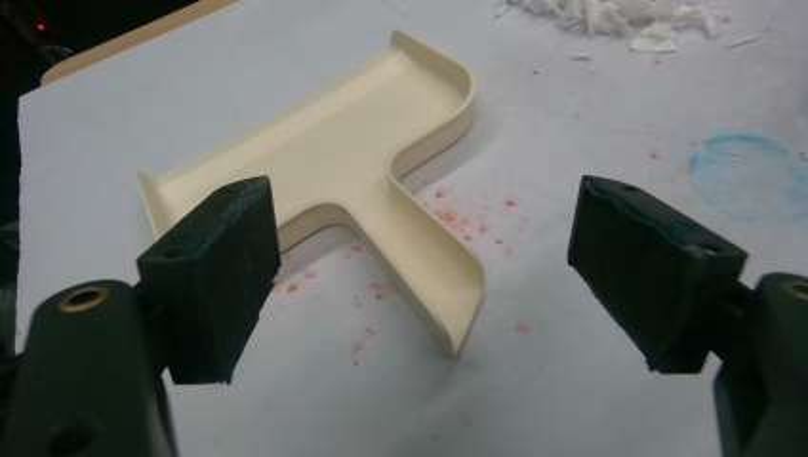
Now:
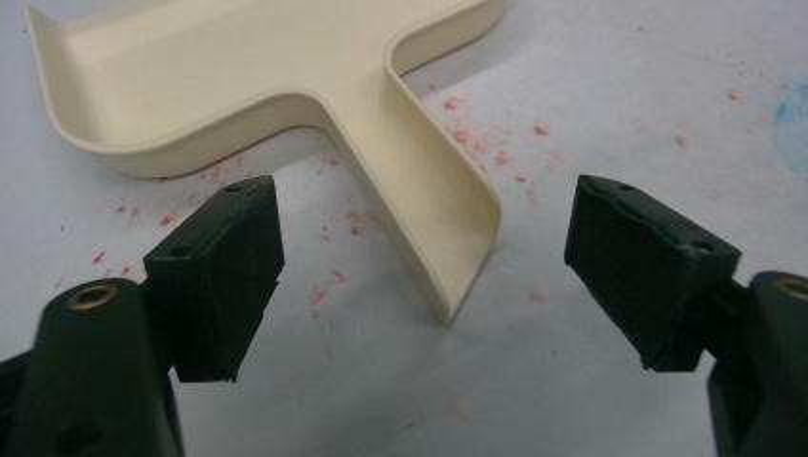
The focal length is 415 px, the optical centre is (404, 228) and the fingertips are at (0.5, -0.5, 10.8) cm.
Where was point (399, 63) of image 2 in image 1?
[397, 171]
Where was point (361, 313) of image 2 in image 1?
[389, 357]
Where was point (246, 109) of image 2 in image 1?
[292, 219]
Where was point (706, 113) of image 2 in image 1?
[636, 171]
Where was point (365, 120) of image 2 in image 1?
[376, 214]
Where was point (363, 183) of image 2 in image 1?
[379, 259]
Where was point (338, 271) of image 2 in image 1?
[369, 328]
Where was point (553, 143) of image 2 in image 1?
[521, 211]
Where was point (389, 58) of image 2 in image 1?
[389, 168]
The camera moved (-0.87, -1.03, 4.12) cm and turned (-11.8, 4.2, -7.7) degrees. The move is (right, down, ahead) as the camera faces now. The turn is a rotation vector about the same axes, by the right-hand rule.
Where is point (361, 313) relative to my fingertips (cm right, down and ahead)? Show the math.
Match in image 1: (389, 357)
Lens distortion: small
With the camera's turn undone = (389, 357) rotated by (11.8, -4.2, 7.7) degrees = (349, 263)
Parallax in y = 263 - 313 = -50 px
Pixels from centre = 263 - 228 = 35 px
Depth = (focal length * move down - pixels from centre * move ahead) / parallax = (415 * (-1.03) - 35 * 4.12) / (-50) = (-427.45 - 144.2) / (-50) = -571.65 / (-50) = 11.4 cm
Right of the camera = (x - centre x) * depth / focal length = (361 - 404) * 11.4 / 415 = -1.2 cm
Down from the camera = (y - centre y) * depth / focal length = (313 - 228) * 11.4 / 415 = 2.3 cm
Offset = (right, down, depth) - fingertips = (-1.2, 2.3, 11.4) - (0.5, -0.5, 10.8) = (-1.7, 2.8, 0.6) cm
Would the fingertips close on that exact spot? no
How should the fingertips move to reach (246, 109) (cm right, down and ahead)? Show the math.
Match in image 1: (292, 219)
Lens distortion: small
With the camera's turn undone = (292, 219) rotated by (11.8, -4.2, 7.7) degrees = (263, 113)
Parallax in x = 263 - 246 = 17 px
Pixels from centre = 263 - 404 = -141 px
Depth = (focal length * move right - pixels from centre * move ahead) / parallax = (415 * (-0.87) - (-141) * 4.12) / 17 = (-361.05 - (-580.92)) / 17 = 219.87 / 17 = 12.9 cm
Right of the camera = (x - centre x) * depth / focal length = (246 - 404) * 12.9 / 415 = -4.9 cm
Down from the camera = (y - centre y) * depth / focal length = (109 - 228) * 12.9 / 415 = -3.7 cm
Offset = (right, down, depth) - fingertips = (-4.9, -3.7, 12.9) - (0.5, -0.5, 10.8) = (-5.4, -3.2, 2.1) cm
Would the fingertips close on that exact spot? no
